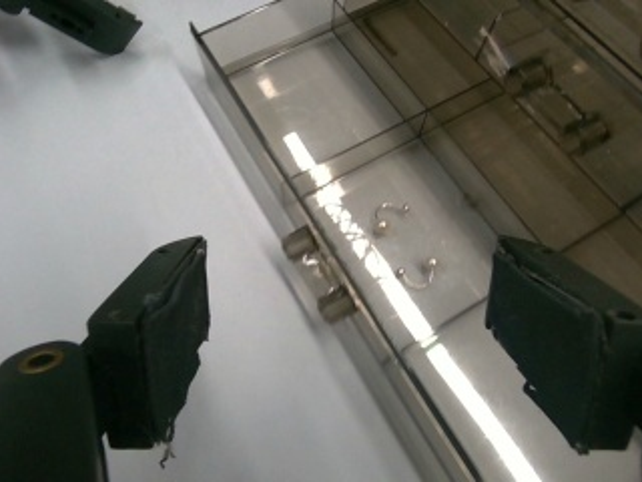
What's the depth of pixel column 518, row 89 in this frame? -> Approximately 135 mm.
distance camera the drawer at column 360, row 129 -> Approximately 192 mm.
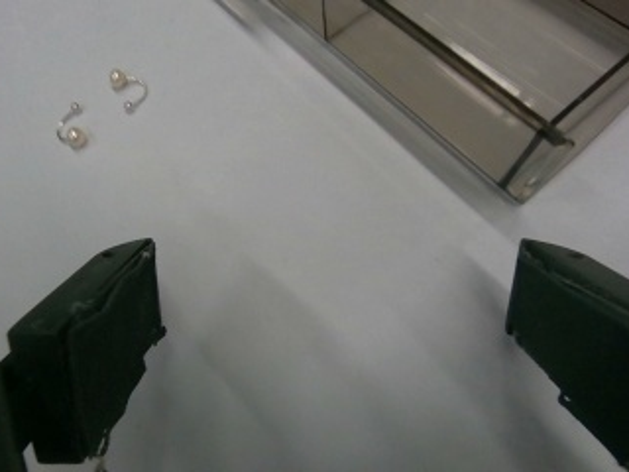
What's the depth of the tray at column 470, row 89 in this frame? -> Approximately 101 mm.
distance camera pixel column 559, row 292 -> Approximately 77 mm.
